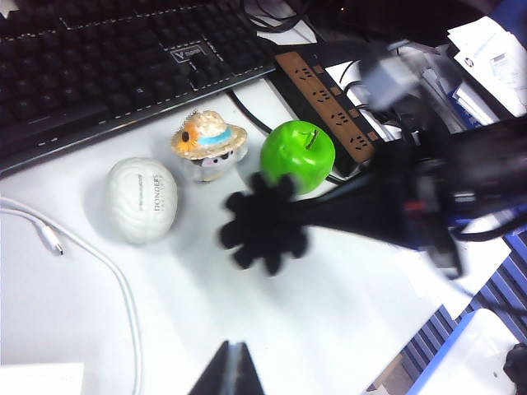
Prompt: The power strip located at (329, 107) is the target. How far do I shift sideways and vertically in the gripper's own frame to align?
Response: right: 8.4 cm and down: 5.6 cm

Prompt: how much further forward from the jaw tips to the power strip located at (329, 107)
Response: 43.4 cm

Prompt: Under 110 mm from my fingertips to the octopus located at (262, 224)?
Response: no

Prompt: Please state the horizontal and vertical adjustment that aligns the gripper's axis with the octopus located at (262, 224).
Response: right: 0.1 cm and down: 7.9 cm

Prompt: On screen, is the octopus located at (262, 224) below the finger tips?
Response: no

